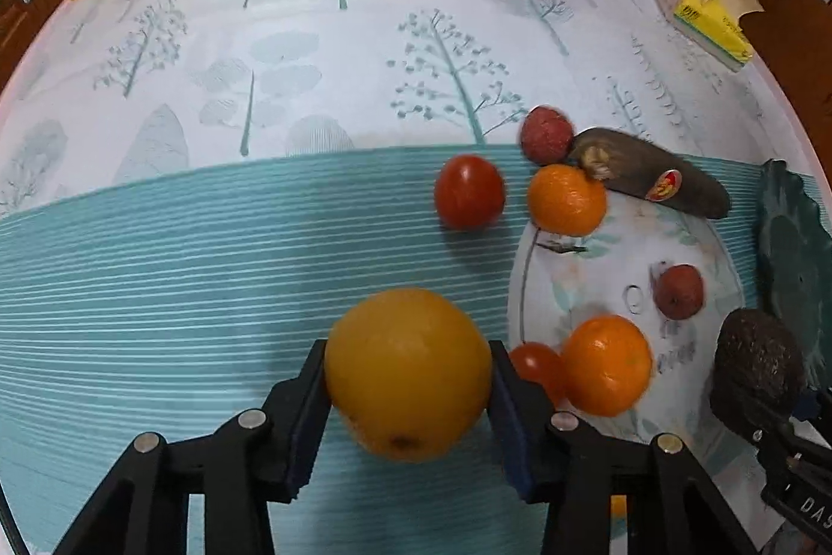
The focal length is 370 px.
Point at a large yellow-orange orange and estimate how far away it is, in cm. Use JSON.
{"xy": [408, 372], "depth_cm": 8.7}
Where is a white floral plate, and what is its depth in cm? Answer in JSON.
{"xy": [614, 264], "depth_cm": 17.8}
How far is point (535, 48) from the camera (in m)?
0.23
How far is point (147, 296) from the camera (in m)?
0.15
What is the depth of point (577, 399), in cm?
13.3
